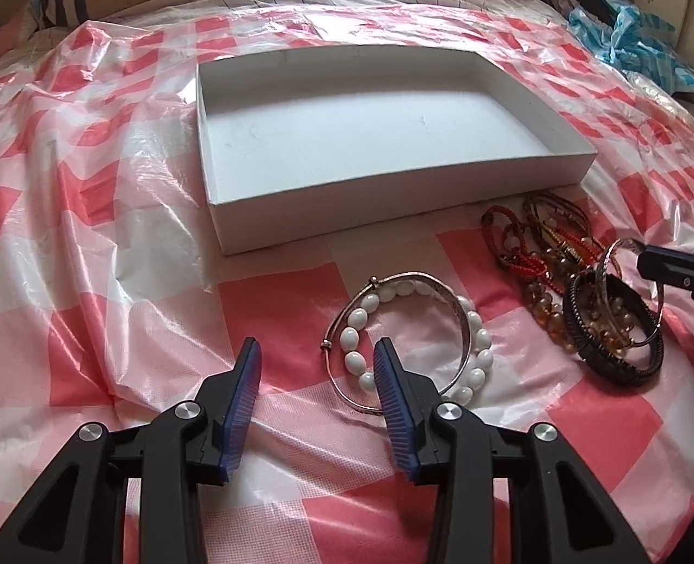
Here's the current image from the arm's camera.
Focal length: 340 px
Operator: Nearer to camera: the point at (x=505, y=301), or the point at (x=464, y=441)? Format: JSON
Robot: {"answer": "point at (x=464, y=441)"}
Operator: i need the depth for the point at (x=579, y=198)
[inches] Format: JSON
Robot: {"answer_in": 8.8}
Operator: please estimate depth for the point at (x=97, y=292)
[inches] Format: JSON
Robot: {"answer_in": 4.9}
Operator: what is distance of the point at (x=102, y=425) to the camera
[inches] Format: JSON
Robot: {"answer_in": 2.4}
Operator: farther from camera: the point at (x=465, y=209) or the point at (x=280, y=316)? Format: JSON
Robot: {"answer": "point at (x=465, y=209)"}
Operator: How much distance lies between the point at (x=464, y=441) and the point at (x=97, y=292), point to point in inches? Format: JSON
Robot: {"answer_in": 6.2}
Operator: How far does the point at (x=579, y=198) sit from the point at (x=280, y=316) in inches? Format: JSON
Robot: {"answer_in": 9.9}
